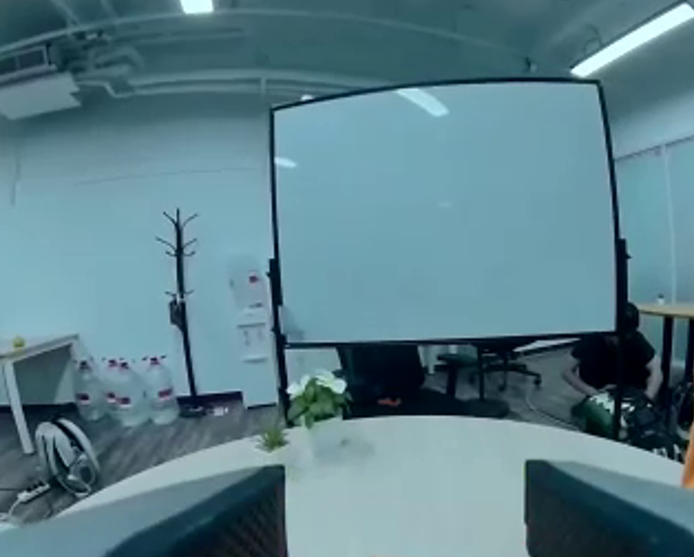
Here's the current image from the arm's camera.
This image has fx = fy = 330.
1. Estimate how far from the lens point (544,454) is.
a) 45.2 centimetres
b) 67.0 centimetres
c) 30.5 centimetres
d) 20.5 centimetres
a
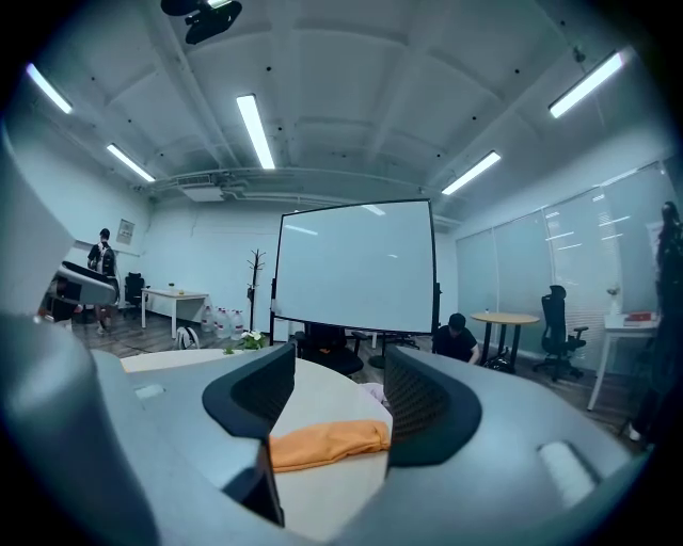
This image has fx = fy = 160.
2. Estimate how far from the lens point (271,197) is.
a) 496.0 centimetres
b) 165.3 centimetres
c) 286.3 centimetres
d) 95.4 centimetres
c
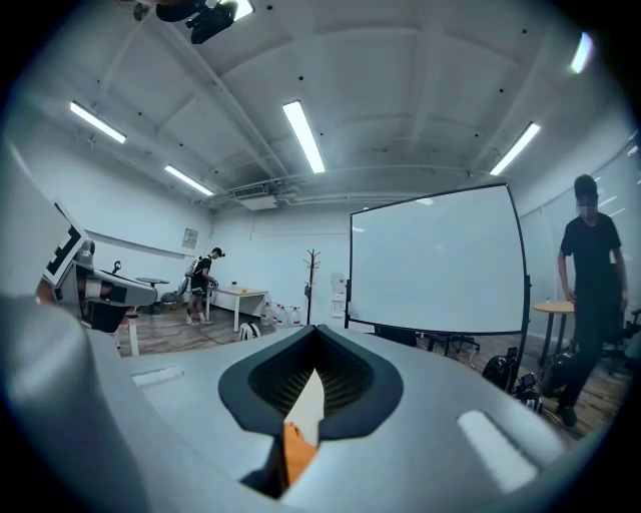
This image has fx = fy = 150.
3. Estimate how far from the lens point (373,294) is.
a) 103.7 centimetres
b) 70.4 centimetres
a
